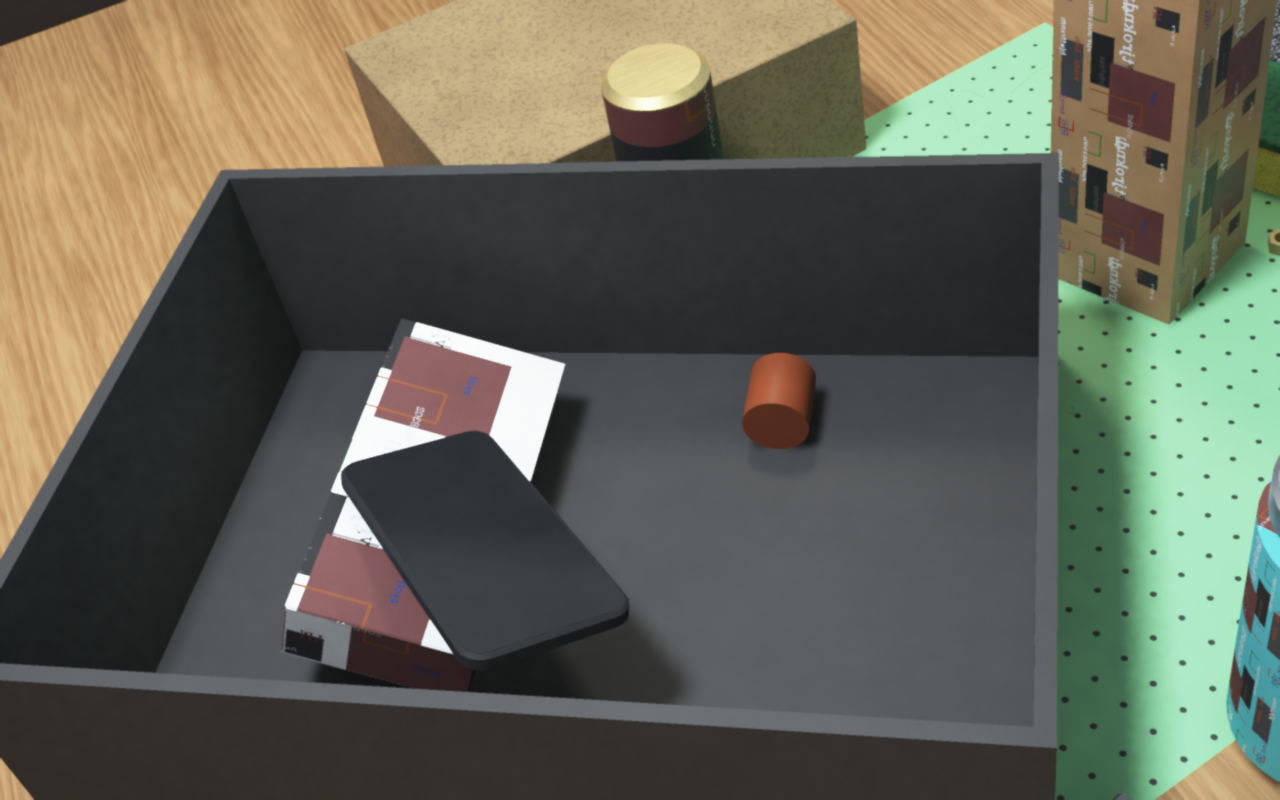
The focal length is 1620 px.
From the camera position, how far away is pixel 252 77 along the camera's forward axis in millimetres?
1084

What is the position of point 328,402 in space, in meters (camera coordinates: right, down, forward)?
(-0.162, 0.001, 0.840)

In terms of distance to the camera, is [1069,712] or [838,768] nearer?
[838,768]

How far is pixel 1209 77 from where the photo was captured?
698mm

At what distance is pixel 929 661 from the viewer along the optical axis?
0.669 meters

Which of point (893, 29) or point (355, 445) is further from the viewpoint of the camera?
point (893, 29)

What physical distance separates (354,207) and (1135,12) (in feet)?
1.218

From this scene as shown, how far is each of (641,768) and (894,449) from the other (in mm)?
255

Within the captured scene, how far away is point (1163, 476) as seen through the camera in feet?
2.366

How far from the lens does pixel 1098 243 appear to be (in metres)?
0.784

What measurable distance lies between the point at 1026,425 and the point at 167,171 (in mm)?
571

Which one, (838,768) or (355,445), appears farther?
(355,445)

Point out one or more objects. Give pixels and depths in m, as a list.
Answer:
- cylinder [779,401]: 0.745 m

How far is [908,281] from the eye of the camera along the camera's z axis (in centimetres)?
76.1

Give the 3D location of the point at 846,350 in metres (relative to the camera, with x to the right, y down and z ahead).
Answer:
(0.102, -0.024, 0.801)

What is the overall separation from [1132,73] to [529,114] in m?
0.307

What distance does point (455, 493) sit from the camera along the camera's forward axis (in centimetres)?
68.8

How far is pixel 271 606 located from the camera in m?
0.748
